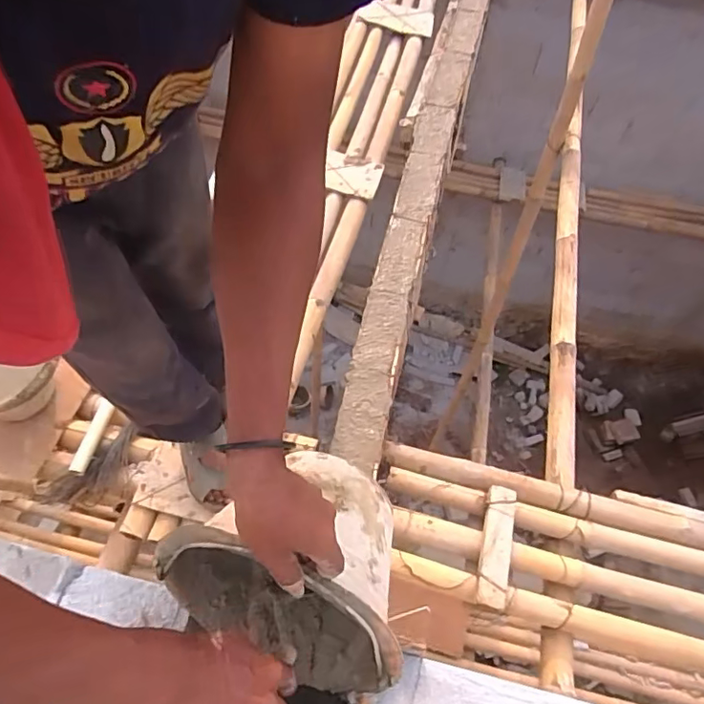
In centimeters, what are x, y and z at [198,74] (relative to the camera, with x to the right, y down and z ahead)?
(-9.3, -16.7, 32.9)

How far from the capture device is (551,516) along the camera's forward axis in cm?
124.8

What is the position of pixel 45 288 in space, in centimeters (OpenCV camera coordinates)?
(-14.9, -3.0, 26.3)

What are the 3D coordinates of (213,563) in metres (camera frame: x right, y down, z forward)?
(-0.153, 0.234, 0.596)

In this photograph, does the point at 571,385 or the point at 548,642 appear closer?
the point at 548,642

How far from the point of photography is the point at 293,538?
15.74 inches

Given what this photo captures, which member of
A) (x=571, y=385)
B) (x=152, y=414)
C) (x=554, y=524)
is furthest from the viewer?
(x=571, y=385)

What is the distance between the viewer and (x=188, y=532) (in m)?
0.503

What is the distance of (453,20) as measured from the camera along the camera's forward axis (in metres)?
2.162

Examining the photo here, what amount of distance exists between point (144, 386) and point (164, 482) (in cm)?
43.8

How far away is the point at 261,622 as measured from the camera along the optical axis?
62.1 centimetres

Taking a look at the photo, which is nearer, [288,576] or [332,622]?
[288,576]

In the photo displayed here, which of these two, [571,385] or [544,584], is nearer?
[544,584]

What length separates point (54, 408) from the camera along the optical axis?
4.224 feet

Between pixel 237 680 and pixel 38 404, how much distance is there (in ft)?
3.659

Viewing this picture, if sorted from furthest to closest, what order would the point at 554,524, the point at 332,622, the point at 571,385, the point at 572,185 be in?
the point at 572,185 > the point at 571,385 > the point at 554,524 > the point at 332,622

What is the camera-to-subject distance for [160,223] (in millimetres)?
692

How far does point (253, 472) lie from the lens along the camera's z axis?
383 mm

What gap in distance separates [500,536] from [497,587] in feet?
0.350

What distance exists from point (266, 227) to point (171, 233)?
40.6 cm

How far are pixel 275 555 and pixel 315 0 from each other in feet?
1.182

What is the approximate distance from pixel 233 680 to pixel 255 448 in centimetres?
17.8

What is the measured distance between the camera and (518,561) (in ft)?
4.006
